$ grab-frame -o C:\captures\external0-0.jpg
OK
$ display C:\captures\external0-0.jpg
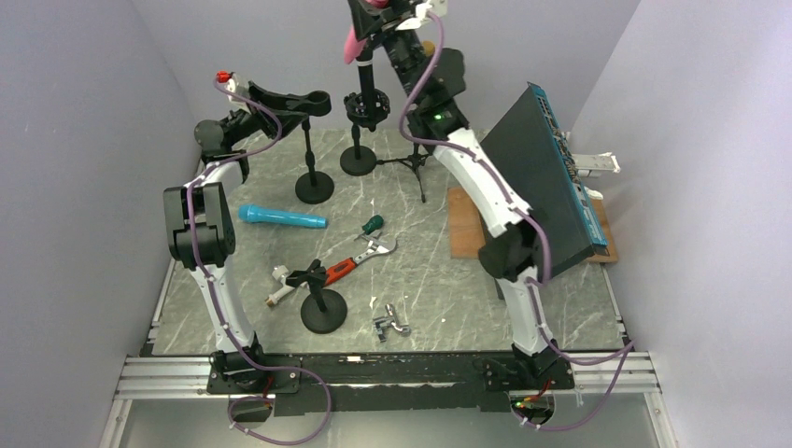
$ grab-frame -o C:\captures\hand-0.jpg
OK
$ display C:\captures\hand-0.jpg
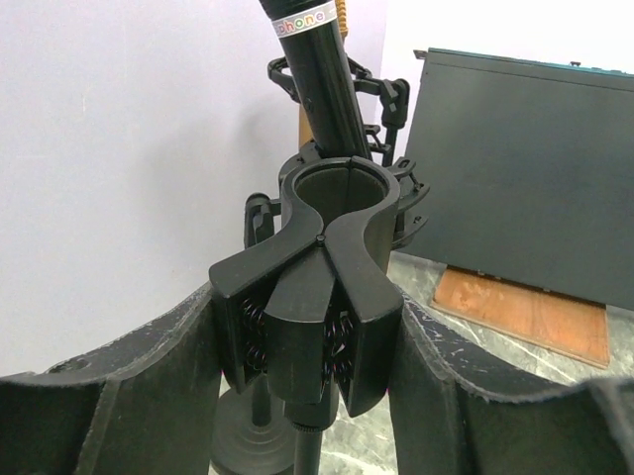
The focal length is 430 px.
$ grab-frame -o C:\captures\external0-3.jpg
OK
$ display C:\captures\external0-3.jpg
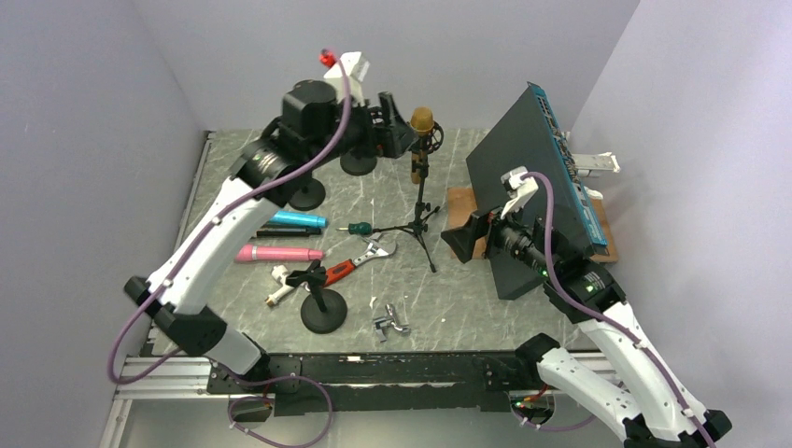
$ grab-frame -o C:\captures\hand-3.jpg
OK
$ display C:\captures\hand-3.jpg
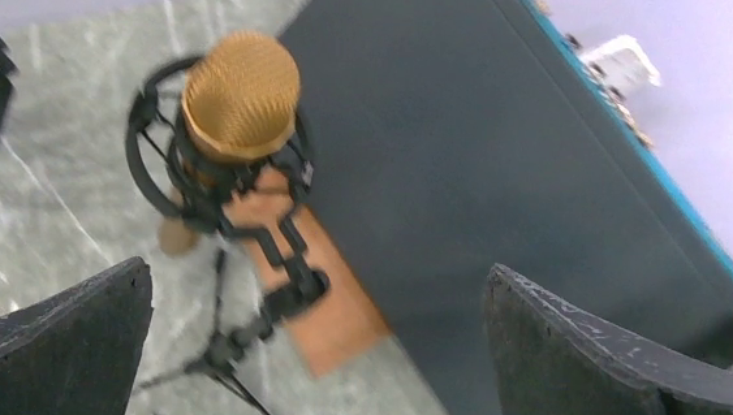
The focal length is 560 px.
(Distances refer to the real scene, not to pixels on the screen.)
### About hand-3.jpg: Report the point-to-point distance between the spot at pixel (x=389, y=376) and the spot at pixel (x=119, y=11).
50.6 cm.

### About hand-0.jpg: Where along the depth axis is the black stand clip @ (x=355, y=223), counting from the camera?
14.5 cm.

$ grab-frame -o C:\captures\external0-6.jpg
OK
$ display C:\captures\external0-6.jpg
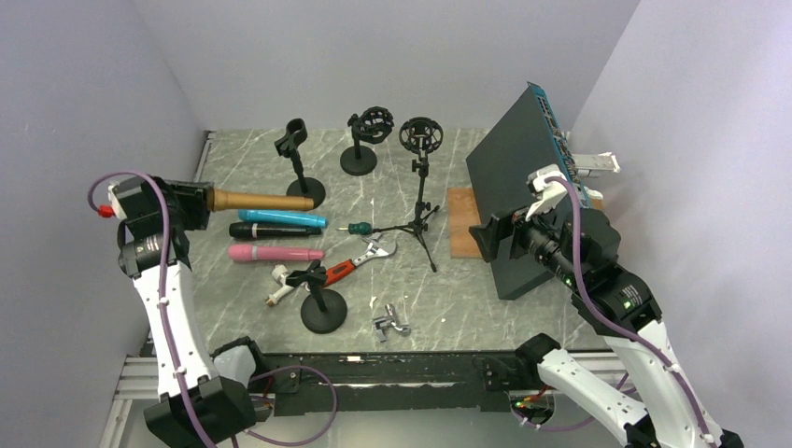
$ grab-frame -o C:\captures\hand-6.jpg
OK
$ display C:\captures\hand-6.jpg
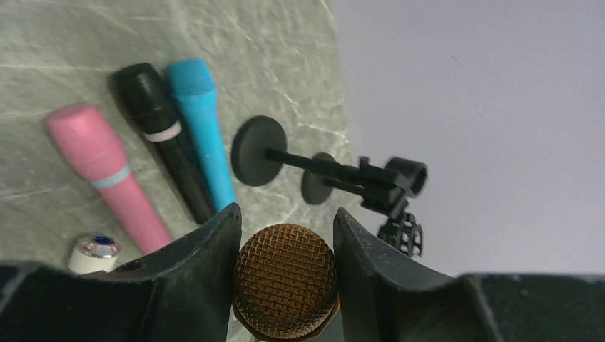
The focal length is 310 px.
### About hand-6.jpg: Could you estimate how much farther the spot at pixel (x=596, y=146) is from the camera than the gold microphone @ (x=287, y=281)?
33.4 cm.

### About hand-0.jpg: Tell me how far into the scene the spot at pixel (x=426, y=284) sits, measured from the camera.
61.9 cm.

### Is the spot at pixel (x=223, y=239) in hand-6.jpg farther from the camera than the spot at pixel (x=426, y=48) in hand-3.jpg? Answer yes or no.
No.

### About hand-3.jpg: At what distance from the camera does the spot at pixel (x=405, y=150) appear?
52.7 cm.

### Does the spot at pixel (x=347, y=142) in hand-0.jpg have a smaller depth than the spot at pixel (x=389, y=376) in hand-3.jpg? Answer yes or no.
Yes.

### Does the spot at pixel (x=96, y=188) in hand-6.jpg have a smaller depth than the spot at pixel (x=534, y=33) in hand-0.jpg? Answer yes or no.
Yes.

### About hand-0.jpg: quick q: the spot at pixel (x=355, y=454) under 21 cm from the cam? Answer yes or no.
No.

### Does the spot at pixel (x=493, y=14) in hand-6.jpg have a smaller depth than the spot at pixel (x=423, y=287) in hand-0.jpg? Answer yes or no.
Yes.

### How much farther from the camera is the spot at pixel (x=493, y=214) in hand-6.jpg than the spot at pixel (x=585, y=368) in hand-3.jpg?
52.7 cm.

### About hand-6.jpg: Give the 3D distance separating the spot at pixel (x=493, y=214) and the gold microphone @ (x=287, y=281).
63.5 cm.

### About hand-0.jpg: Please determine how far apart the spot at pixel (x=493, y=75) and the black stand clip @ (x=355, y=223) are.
52.0 cm.

